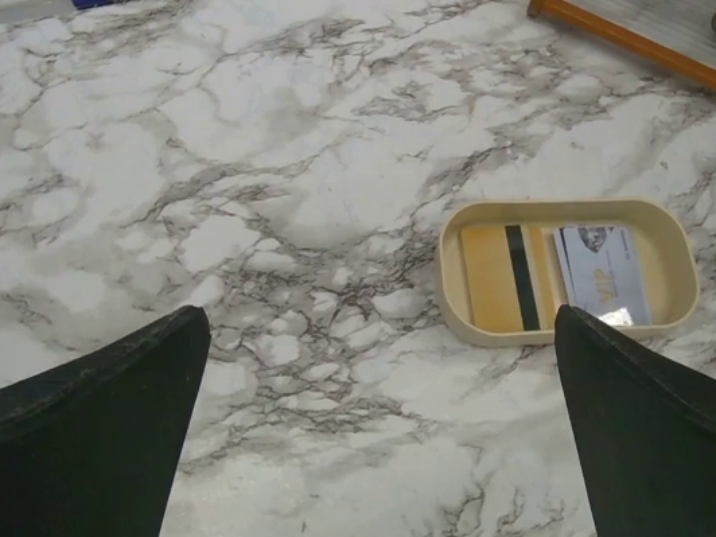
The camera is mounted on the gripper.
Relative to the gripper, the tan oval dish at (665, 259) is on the right.
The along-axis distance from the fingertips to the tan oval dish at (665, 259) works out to 20.1 cm.
